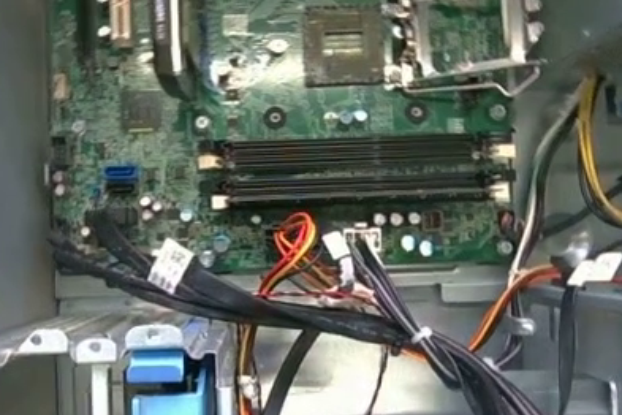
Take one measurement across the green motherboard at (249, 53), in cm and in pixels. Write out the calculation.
Physical size: about 24.2 cm
Edges: (53, 53), (518, 53)
Apparent size = 518 - 53 = 465 px
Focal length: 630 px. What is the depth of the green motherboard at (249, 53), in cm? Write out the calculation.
Distance from the camera = focal length * physical size / apparent size = 630 * 24.2 / 465 = 32.8 cm
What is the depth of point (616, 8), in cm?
24.5
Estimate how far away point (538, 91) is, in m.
0.343
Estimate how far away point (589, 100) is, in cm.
31.4
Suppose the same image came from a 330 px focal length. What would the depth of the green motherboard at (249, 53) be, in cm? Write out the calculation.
Distance from the camera = focal length * physical size / apparent size = 330 * 24.2 / 465 = 17.2 cm
